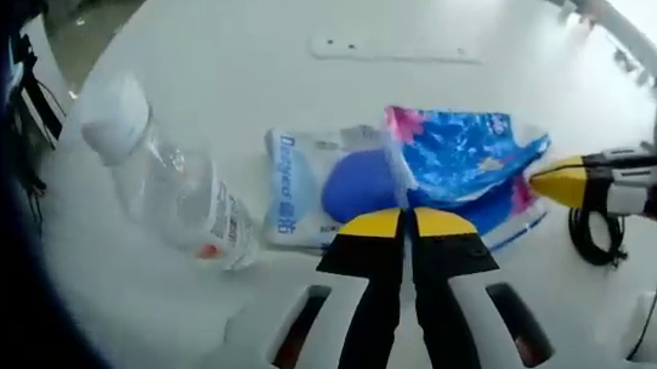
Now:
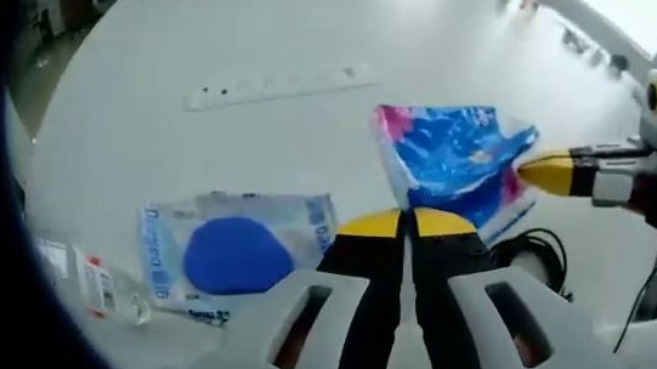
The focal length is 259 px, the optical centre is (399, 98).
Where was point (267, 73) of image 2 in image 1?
[387, 38]
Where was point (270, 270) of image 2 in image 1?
hidden
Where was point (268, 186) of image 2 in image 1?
hidden
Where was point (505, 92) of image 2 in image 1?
[574, 90]
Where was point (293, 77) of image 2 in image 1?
[412, 45]
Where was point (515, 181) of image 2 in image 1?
moved
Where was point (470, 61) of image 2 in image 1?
[546, 59]
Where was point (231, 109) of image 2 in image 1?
[359, 63]
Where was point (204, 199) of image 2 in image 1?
[350, 132]
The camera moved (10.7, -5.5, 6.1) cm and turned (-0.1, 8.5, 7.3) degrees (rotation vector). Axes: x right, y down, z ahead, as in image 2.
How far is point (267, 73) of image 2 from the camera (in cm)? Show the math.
Same point in image 1: (387, 38)
Lens distortion: too large to triangulate
Estimated depth ≈ 35.8 cm
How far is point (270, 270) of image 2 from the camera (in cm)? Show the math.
Same point in image 1: hidden, so can't triangulate
Estimated depth ≈ 16.5 cm
